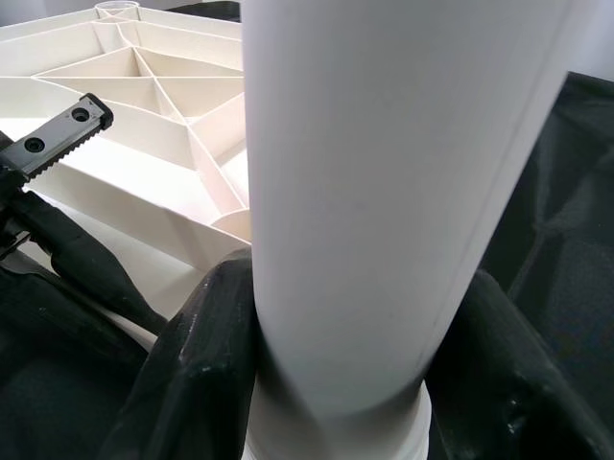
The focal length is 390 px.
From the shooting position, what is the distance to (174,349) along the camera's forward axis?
0.057 metres

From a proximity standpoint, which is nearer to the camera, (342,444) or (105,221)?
(342,444)

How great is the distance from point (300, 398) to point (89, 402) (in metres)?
0.101

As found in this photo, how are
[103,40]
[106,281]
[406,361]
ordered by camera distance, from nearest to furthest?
[406,361] → [106,281] → [103,40]

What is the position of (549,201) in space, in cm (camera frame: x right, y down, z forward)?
(13.9, -1.4, 22.0)

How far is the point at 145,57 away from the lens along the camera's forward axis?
1.141ft

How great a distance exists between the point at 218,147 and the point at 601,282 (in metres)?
0.224

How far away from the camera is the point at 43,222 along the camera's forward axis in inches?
5.48

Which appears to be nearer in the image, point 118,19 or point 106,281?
point 106,281

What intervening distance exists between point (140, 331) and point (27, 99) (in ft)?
0.756

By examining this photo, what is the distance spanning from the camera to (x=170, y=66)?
0.348 m

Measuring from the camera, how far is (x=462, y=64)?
4.5cm

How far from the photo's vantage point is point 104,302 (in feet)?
0.451

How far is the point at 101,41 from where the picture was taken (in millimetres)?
399

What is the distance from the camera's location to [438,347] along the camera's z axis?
0.219 ft

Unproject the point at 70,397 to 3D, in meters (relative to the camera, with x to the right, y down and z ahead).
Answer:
(-0.079, 0.058, 0.130)

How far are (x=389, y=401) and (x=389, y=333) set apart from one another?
1.7cm

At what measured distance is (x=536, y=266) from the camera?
0.181 meters

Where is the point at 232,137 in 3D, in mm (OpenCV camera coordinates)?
(-50, -60, 266)

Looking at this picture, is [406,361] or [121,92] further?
[121,92]

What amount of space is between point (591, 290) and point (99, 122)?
221mm

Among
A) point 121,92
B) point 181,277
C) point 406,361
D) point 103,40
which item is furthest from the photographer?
point 103,40

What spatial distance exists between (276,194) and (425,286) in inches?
0.94
